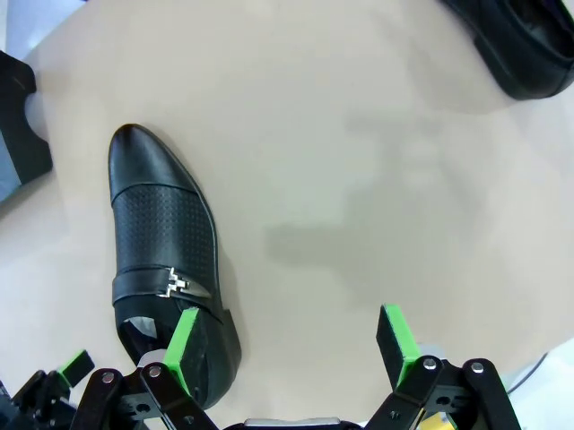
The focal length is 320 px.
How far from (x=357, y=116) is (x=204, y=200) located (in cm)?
15.8

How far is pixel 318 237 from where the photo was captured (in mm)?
292

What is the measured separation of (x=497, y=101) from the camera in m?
0.245

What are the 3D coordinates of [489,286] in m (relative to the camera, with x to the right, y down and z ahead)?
(0.199, 0.064, 0.273)

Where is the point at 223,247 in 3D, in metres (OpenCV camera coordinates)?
(-0.061, 0.025, 0.308)

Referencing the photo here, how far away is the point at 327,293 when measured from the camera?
29.9 centimetres

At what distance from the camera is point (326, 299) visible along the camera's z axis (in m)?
0.300

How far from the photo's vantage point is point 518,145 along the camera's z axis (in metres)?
0.248

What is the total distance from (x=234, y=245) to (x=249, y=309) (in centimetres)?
6.6

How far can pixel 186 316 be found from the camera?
127mm

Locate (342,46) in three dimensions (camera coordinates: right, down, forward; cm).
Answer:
(4.9, -15.9, 26.1)

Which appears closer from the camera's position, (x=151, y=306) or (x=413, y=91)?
(x=151, y=306)

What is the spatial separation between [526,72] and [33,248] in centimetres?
59.2

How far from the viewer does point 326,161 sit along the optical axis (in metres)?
0.281

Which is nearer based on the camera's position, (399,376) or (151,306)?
(399,376)

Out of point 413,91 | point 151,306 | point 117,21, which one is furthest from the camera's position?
point 117,21

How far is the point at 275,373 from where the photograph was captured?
1.056 feet

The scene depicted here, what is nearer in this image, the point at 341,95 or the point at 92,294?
the point at 341,95

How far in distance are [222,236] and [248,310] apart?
0.078 m

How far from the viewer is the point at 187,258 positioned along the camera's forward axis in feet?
0.850

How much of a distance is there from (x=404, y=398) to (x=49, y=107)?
1.501 ft

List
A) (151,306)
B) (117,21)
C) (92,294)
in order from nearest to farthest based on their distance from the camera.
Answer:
(151,306) < (117,21) < (92,294)
